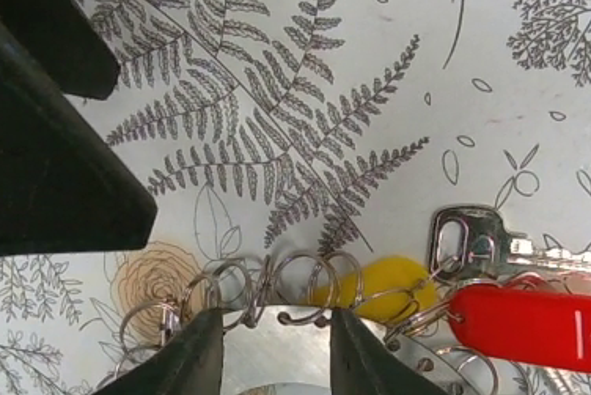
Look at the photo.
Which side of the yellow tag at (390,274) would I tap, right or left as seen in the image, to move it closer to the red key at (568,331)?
left
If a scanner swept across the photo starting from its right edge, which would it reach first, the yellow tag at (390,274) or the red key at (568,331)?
the red key
